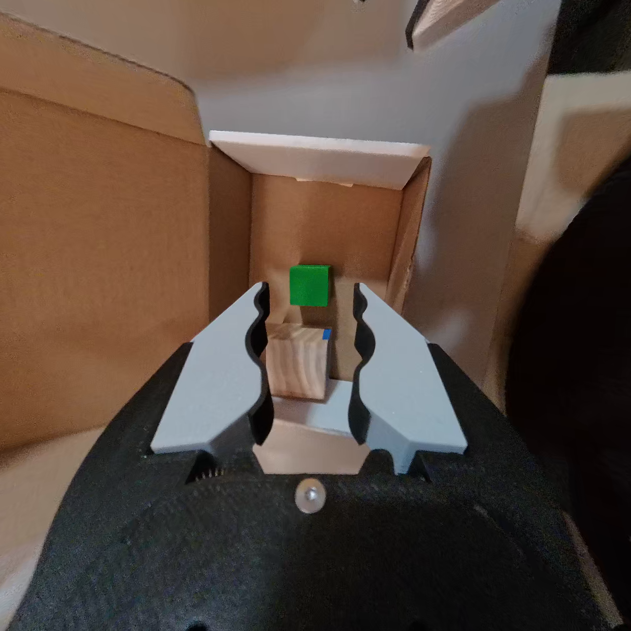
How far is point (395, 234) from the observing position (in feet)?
0.58

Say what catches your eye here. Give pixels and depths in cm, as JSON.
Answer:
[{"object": "wooden cube", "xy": [297, 362], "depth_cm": 16.8}, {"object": "green cube", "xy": [309, 285], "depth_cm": 16.7}, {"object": "open mailer box", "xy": [321, 218], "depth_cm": 18.0}, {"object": "blue cube", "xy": [327, 334], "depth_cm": 17.5}]

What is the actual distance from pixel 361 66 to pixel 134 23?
14.5 centimetres

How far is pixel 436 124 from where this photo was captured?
0.16 meters

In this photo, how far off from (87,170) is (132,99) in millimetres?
37

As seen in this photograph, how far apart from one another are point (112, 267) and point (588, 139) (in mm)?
351

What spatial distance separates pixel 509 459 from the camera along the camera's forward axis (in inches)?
2.37

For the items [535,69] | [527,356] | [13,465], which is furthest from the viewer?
[527,356]

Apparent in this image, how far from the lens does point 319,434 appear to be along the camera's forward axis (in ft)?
0.73

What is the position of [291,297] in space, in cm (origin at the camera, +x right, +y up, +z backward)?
(-1.5, 1.1, -17.1)

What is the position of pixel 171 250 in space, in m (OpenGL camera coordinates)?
(-0.073, 0.033, -0.134)

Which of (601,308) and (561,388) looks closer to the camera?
(601,308)

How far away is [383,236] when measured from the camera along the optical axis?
0.581ft

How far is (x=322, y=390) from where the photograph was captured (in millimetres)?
170

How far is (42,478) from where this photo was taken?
0.11 metres

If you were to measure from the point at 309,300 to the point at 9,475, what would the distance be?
15.5 cm

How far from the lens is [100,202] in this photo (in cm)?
11.4

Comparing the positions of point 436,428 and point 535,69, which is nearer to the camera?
point 436,428
